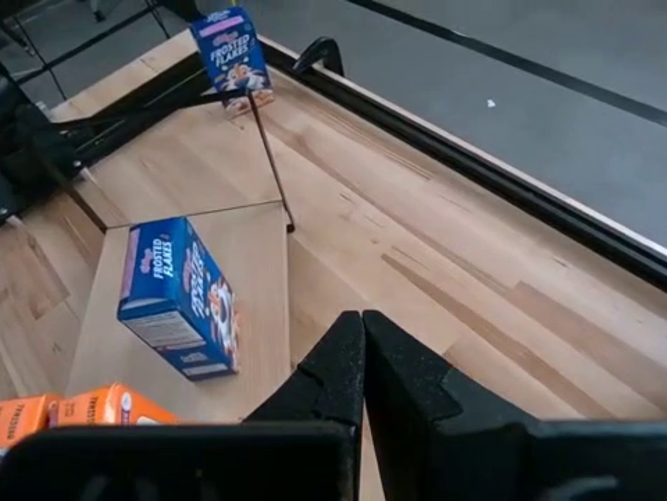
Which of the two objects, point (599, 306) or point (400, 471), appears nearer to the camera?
point (400, 471)

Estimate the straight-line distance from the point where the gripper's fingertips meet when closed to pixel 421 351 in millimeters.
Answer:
29

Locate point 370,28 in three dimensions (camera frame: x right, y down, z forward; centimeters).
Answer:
(18.7, -113.9, 231.4)

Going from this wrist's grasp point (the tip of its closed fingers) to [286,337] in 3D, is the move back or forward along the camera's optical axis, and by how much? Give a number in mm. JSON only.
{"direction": "forward", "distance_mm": 274}

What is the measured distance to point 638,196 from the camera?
149.2cm

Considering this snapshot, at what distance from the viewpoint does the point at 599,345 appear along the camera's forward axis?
385 millimetres

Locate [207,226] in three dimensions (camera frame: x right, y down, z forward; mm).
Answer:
(-131, -25, 466)

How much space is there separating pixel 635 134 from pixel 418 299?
5.397ft

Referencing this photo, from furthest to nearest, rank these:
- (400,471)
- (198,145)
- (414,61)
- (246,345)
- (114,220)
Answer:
(414,61) > (198,145) > (114,220) > (246,345) > (400,471)

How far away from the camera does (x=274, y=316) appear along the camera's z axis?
39.5cm

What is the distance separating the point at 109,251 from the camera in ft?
1.54

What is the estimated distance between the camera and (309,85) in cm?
64.8

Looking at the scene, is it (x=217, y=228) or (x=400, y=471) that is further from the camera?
(x=217, y=228)

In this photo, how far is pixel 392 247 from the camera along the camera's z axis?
473mm

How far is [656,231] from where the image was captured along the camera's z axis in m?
1.41

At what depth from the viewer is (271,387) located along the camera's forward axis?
0.36 metres

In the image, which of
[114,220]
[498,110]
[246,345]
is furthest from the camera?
[498,110]

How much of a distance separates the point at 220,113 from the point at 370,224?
1.003 ft

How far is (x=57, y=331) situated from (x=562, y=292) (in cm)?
51.1

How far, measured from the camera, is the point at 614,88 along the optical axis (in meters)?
1.80

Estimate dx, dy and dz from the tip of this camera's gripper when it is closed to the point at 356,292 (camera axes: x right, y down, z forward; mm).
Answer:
(14, 23, 339)

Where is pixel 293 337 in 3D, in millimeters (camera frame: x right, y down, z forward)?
(-38, 83, 431)

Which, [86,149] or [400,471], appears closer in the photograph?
[400,471]

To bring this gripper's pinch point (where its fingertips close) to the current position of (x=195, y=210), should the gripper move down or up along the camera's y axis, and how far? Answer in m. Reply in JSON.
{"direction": "up", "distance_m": 0.067}

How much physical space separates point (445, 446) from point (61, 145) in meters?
0.69

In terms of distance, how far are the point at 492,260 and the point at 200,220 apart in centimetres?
30.0

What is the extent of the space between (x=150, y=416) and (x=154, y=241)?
0.11 metres
